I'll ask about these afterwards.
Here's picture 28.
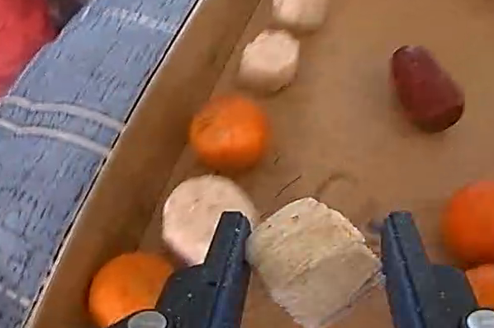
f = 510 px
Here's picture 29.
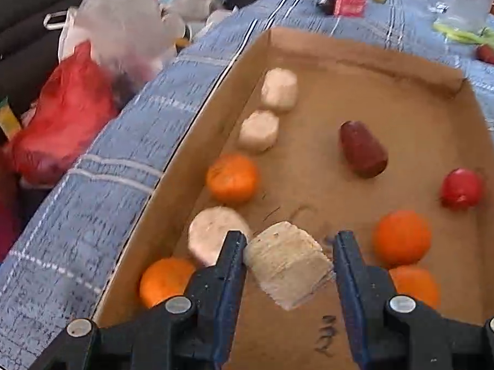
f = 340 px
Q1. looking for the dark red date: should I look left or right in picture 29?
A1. right

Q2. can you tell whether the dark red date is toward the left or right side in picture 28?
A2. right

